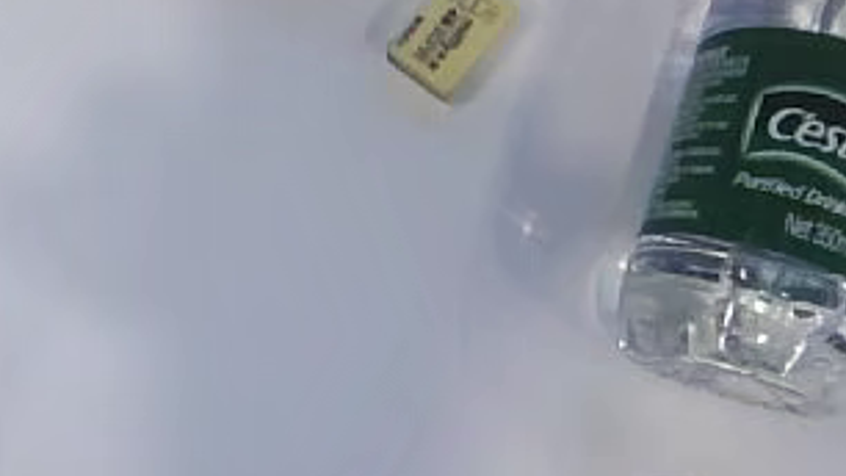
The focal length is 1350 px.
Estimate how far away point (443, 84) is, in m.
0.37
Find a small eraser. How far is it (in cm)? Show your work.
Position in the image: (449, 34)
Edges: (422, 8), (486, 57)
Size in pixels = √((486 - 422)² + (57 - 8)²) = 81 px
Real size ≈ 2.2 cm
Distance from the camera = focal length · real size / size in pixels = 1350 · 2.2 / 81 = 36.7 cm
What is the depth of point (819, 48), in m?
0.32
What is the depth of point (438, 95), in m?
0.38
